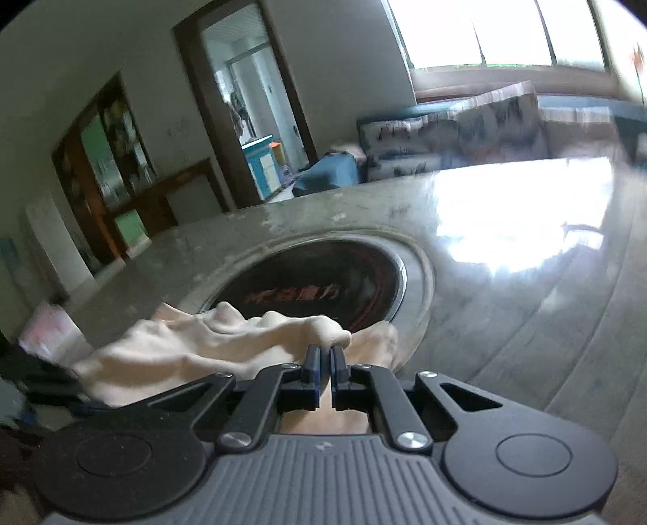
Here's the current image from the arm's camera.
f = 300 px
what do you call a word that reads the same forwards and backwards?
it's called a palindrome.

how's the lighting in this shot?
bright window light comes in from the back and leaves a strong glare on the shiny surface.

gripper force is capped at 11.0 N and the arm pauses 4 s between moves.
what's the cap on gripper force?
the gripper force is capped at 11.0 N.

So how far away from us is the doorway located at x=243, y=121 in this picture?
approximately 3.47 m

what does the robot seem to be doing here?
it seems to be handling a cream cloth on a table, maybe to wipe or fold it.

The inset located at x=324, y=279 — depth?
approximately 0.34 m

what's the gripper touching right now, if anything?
it looks like a cream cloth

